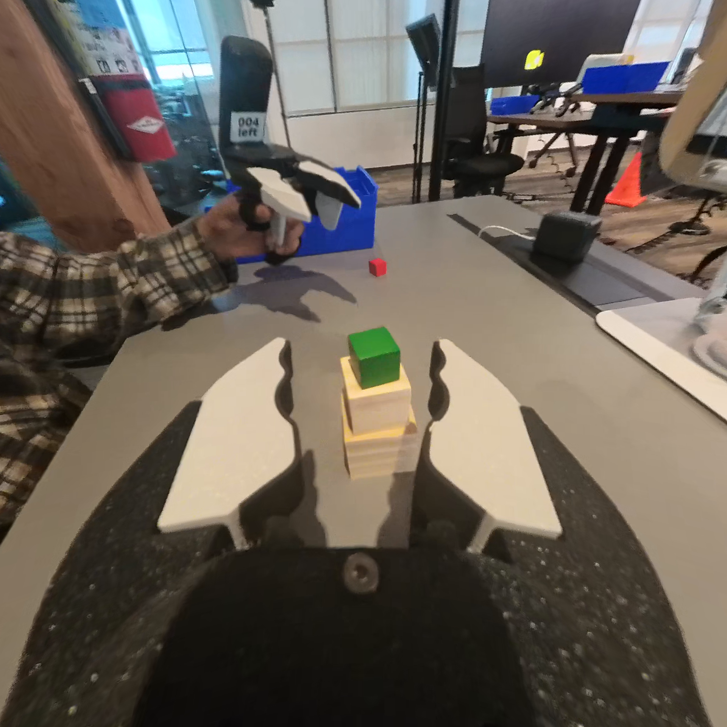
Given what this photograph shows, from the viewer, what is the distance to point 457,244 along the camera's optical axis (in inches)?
22.28

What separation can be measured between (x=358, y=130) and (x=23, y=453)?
17.386 feet

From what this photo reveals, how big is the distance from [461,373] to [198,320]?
0.417 m

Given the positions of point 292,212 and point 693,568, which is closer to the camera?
point 693,568

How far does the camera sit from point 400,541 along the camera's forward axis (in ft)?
0.667

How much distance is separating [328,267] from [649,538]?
1.619 feet

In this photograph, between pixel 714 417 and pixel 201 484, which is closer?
pixel 201 484

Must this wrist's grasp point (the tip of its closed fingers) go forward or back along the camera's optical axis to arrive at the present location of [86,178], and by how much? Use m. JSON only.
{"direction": "forward", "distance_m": 0.473}

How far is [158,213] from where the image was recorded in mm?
782

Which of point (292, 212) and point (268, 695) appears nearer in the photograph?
point (268, 695)

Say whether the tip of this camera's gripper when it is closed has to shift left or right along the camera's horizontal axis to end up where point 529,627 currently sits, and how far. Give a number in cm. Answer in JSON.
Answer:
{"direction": "right", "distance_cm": 2.4}

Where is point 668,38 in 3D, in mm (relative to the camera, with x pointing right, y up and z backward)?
(4292, 4581, -4298)

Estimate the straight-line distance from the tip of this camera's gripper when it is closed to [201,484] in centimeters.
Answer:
9.2

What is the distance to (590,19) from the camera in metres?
3.099

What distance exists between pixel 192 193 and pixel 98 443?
8.996ft

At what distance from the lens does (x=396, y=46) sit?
3.950m

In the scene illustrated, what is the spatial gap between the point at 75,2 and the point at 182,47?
4.448m

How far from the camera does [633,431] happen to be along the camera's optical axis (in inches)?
10.00

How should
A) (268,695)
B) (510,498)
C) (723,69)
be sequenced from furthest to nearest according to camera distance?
1. (723,69)
2. (510,498)
3. (268,695)

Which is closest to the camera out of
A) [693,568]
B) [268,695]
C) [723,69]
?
[268,695]

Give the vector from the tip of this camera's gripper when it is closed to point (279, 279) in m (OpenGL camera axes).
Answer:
(-0.138, 0.129, -0.357)

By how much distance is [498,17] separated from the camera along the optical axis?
2946mm

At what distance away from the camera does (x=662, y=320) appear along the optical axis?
357 millimetres

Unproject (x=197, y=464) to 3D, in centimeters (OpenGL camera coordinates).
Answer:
(-3.9, -2.3, -7.1)

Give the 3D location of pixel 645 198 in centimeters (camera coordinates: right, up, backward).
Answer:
(285.5, 166.8, -308.5)

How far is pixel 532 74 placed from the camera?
3282 mm

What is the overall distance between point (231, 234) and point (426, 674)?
1.323 ft
